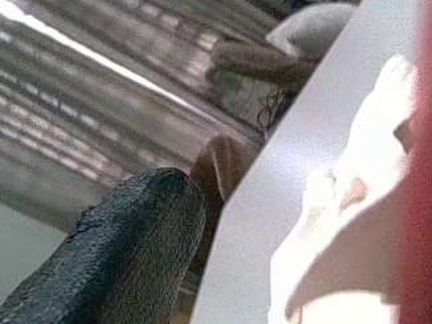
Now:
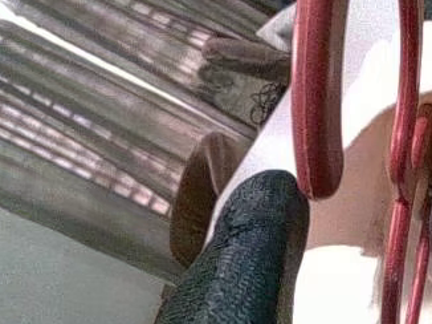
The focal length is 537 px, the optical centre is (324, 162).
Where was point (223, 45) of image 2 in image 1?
[232, 49]
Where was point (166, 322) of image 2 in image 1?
on the gripper
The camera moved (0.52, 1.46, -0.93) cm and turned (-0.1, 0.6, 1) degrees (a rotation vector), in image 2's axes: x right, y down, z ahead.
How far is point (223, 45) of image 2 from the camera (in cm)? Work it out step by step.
In image 1: (232, 49)
Lens distortion: small
Without the rotation = (232, 49) rotated by (0.1, -0.6, -1) degrees = (224, 49)
Shift in y = 49 - 45 = 4 px, too small to triangulate
Depth by eye ≈ 118.8 cm
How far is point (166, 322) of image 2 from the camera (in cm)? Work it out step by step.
In image 1: it moves with the camera, so can't triangulate
Depth by eye ≈ 6.2 cm
